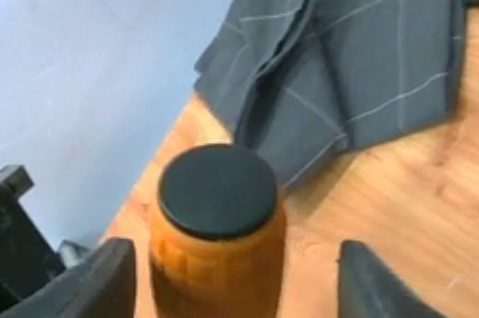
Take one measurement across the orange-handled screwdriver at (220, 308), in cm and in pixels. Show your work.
Physical span: about 2.2 cm
Edges: (156, 308), (276, 308)
Span in pixels = 276 - 156 = 120 px
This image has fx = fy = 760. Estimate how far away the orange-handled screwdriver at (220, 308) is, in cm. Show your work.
Depth = focal length * physical span / span in pixels = 760 * 2.2 / 120 = 13.9 cm
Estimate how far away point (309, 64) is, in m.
0.581
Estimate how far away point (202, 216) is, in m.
0.128
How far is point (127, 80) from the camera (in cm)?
76.9
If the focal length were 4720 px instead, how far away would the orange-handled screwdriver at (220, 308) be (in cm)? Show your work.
Depth = focal length * physical span / span in pixels = 4720 * 2.2 / 120 = 86.5 cm
